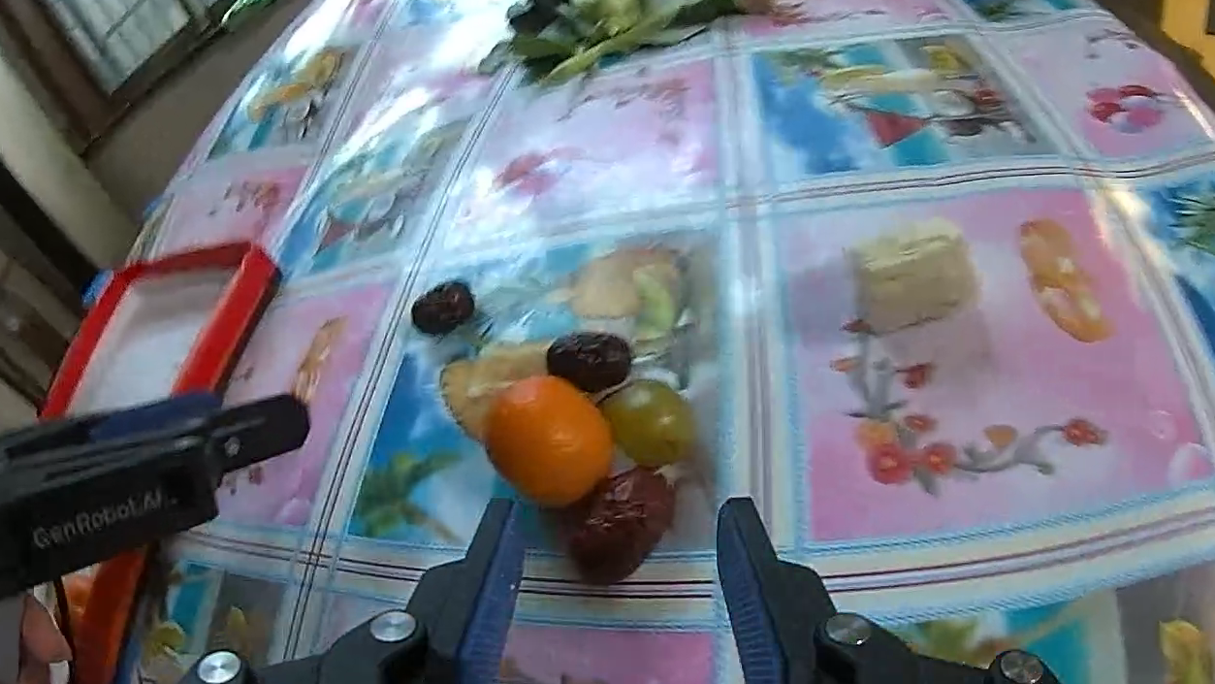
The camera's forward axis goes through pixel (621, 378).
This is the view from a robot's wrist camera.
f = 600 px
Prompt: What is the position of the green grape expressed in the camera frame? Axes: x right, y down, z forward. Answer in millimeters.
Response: [9, 12, 160]

